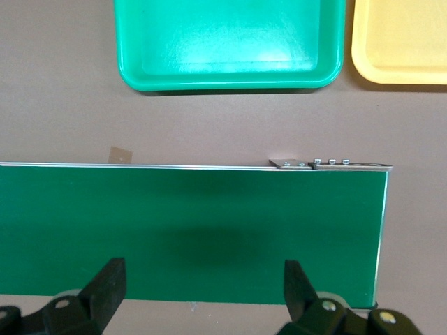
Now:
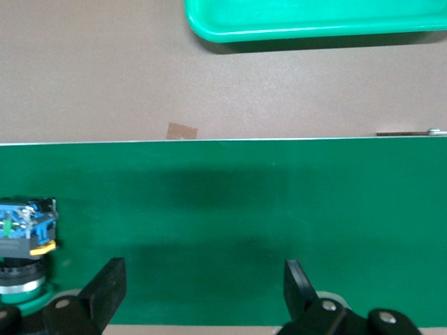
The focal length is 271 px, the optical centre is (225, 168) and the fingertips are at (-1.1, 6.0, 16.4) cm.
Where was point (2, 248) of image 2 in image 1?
out of view
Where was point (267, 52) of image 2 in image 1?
[184, 96]
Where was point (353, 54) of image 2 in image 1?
[248, 99]
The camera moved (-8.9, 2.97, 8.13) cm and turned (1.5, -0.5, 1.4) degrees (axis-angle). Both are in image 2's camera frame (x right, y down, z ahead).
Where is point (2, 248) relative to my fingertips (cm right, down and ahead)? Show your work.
Match in image 1: out of view, so can't triangulate
Estimated depth ≈ 18.7 cm
Right of the camera ≈ -15.6 cm
Down from the camera ≈ 5.6 cm
From the fingertips = (right, down, depth) − fingertips = (-15.6, 5.6, 18.7) − (-1.1, 6.0, 16.4) = (-14.5, -0.4, 2.3) cm
Is that point where the fingertips would close? no
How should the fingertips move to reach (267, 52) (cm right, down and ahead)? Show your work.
Match in image 1: (184, 96)
Lens distortion: small
With the camera's turn undone = (184, 96) rotated by (-1.5, 0.5, -1.4) degrees = (185, 105)
Parallax in x = 185 − 267 = -82 px
Pixels from centre = 185 − 225 = -40 px
Depth = (focal length × move right − pixels from centre × move ahead) / parallax = (271 × (-8.9) − (-40) × 8.13) / (-82) = (-2411.9 − (-325.2)) / (-82) = -2086.7 / (-82) = 25.4 cm
Right of the camera = (x − centre x) × depth / focal length = (267 − 225) × 25.4 / 271 = 3.9 cm
Down from the camera = (y − centre y) × depth / focal length = (52 − 168) × 25.4 / 271 = -10.9 cm
From the fingertips = (right, down, depth) − fingertips = (3.9, -10.9, 25.4) − (-1.1, 6.0, 16.4) = (5.0, -16.9, 9.0) cm
Is that point where the fingertips would close? no
